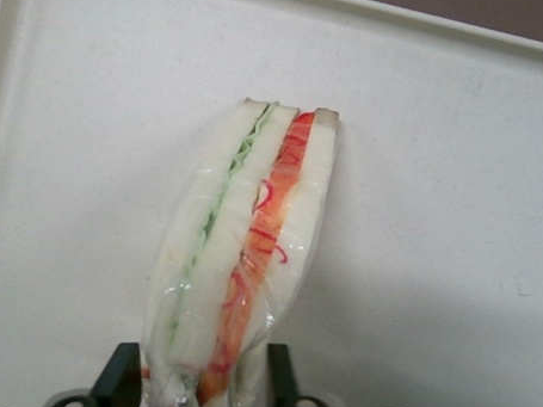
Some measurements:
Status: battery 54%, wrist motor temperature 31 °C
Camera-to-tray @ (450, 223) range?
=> Approximately 22.4 centimeters
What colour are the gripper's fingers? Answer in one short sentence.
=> The gripper's fingers are black.
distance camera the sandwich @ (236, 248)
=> Approximately 15.0 centimeters
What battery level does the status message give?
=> 54%
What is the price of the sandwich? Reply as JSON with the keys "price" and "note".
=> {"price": null, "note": "The price can't be told from the photo."}
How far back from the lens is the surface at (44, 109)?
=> Approximately 22.9 centimeters
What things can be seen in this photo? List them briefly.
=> Wrapped sandwich, white tray, black gripper fingers
